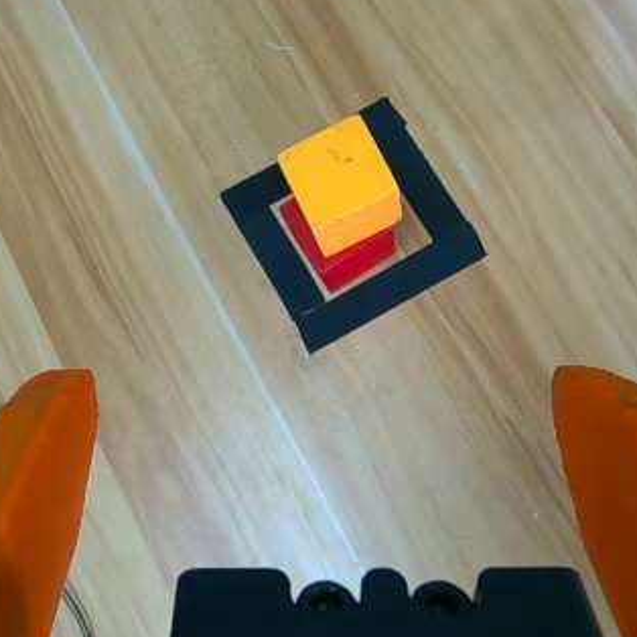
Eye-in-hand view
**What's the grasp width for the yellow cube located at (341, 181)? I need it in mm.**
Close to 40 mm.

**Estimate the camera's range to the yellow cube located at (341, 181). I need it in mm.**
About 335 mm from the camera.

